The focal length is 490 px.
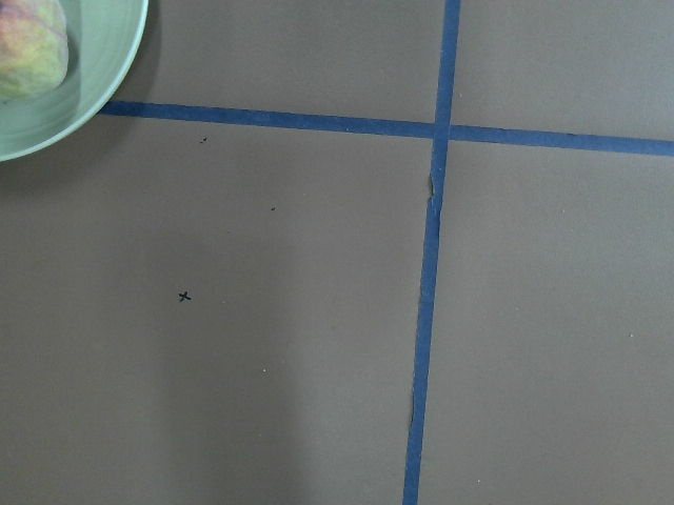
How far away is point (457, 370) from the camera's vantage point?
0.337 m

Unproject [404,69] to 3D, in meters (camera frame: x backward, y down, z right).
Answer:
(-0.326, -0.121, 0.045)

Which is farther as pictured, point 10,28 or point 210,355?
point 210,355

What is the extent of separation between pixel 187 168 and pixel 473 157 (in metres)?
0.193

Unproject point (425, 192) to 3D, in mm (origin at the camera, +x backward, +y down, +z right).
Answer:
(-330, -40, 59)

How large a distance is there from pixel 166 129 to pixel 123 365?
0.164m

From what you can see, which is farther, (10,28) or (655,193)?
(655,193)

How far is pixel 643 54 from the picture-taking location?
32.6 centimetres

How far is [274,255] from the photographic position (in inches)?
13.09

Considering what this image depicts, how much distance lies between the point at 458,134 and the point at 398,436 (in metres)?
0.212

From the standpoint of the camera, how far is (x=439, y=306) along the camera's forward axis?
1.099 ft

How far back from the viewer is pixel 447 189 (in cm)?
33.0

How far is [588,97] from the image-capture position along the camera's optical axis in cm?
32.7

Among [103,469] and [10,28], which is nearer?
[10,28]

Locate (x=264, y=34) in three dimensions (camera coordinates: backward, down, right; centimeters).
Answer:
(-32.4, -14.5, -4.9)

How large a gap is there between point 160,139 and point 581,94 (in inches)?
11.23

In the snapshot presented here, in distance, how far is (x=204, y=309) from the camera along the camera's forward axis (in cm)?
33.4

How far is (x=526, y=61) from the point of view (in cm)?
32.6

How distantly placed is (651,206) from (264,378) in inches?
11.42

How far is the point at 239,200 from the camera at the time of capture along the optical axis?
33.0 cm

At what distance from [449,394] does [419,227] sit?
117 mm
